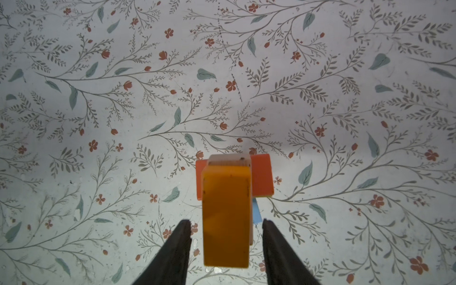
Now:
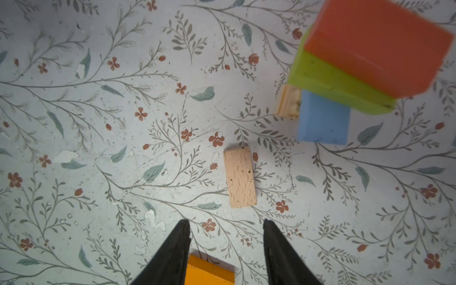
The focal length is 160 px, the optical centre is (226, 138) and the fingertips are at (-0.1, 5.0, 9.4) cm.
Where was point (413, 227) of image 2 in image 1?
[382, 239]
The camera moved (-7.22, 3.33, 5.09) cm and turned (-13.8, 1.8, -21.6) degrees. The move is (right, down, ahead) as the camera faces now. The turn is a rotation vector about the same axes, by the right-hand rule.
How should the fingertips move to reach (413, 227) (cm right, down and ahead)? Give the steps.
In image 1: (382, 239)
Lens distortion: small
With the camera's turn undone = (382, 239) rotated by (13.8, -1.8, 21.6) degrees = (319, 230)
Shift in x = 319 - 413 = -94 px
Pixels from centre = 319 - 226 = 93 px
Depth = (focal length × move right - pixels from centre × move ahead) / shift = (160 × (-7.22) - 93 × 5.09) / (-94) = (-1155.2 - 473.37) / (-94) = -1628.57 / (-94) = 17.3 cm
Right of the camera ≈ 20.3 cm
Down from the camera ≈ 9.0 cm
From the fingertips = (right, down, depth) - fingertips = (20.3, 9.0, 17.3) - (-0.1, 5.0, 9.4) = (20.4, 4.0, 7.9) cm
Would closing now pinch that exact spot? no
